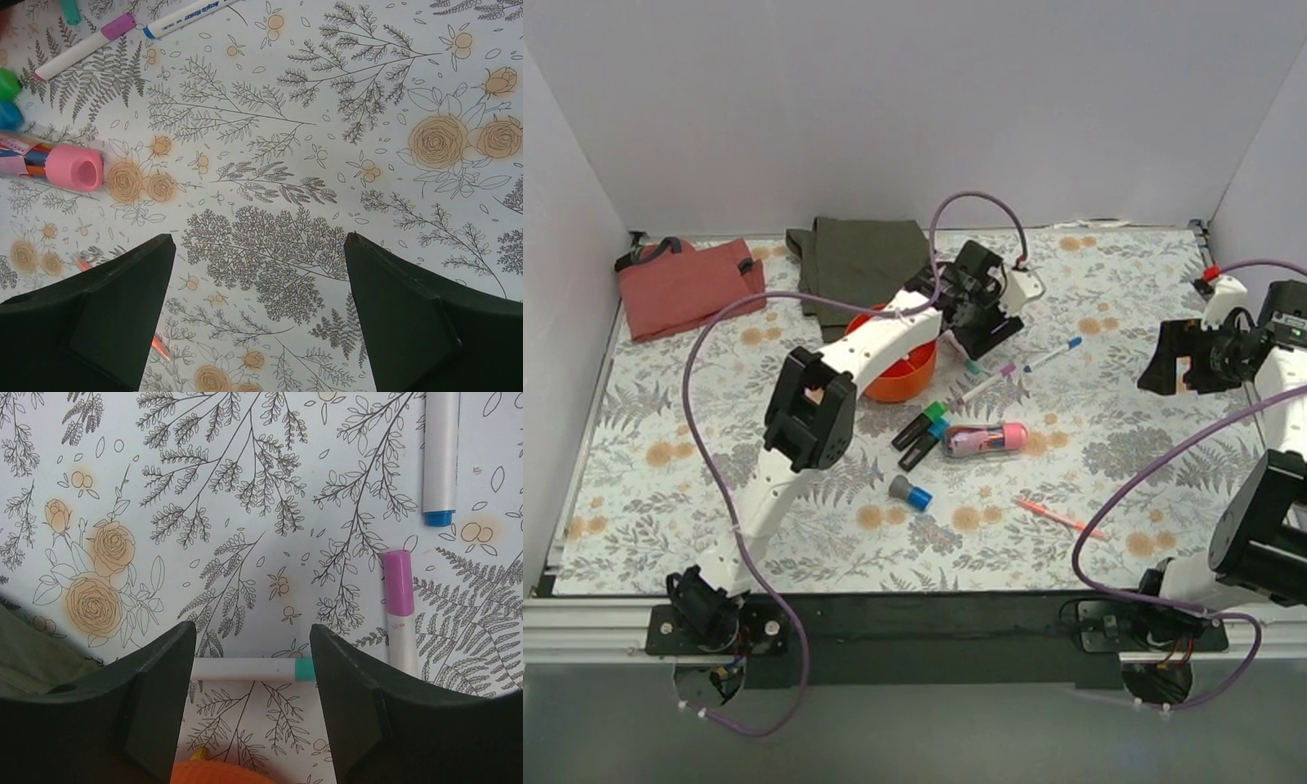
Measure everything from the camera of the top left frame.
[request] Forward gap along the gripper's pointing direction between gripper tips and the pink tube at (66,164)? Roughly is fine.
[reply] 13 cm
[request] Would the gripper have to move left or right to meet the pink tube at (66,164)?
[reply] Left
